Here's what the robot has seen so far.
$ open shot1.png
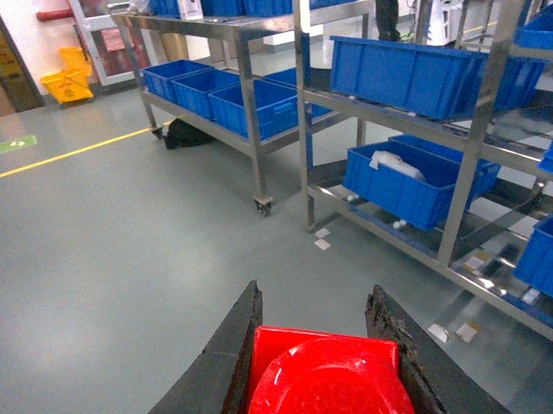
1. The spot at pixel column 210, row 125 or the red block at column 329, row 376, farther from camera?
spot at pixel column 210, row 125
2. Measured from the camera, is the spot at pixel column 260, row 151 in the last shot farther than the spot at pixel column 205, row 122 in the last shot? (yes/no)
no
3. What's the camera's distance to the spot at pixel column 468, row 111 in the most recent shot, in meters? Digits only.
0.97
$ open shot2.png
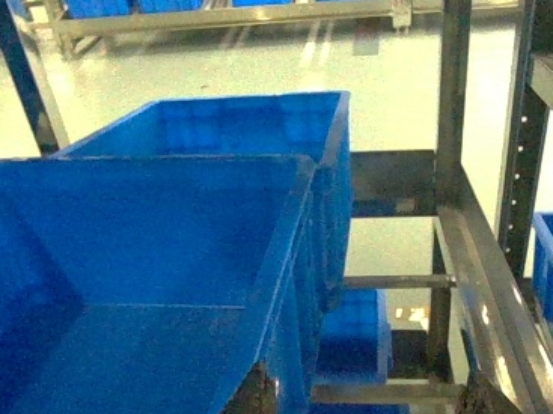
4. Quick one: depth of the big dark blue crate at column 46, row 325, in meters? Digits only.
0.61
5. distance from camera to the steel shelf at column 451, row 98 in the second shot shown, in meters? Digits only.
0.91
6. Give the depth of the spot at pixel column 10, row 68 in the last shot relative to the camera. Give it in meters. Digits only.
0.97
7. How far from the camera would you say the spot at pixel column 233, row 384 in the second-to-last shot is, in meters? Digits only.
0.06
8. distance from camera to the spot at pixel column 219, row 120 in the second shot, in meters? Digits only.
1.00
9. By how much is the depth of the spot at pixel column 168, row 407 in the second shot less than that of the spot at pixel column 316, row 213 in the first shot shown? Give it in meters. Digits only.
1.27
